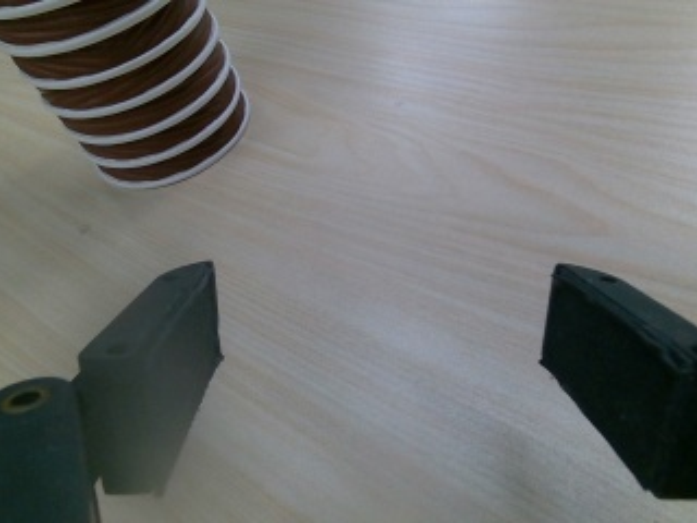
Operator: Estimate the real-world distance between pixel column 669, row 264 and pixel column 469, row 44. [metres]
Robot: About 0.155 meters
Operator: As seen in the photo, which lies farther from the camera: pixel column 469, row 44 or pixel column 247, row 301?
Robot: Pixel column 469, row 44
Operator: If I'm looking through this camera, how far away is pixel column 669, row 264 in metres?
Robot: About 0.158 meters
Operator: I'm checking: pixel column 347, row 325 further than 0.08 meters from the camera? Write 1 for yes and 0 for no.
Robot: 1
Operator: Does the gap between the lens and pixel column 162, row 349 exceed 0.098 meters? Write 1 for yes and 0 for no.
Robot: 0
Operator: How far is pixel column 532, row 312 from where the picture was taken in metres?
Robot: About 0.157 meters
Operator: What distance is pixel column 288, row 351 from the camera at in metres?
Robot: About 0.165 meters
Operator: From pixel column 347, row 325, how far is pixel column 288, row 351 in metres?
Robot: About 0.022 meters
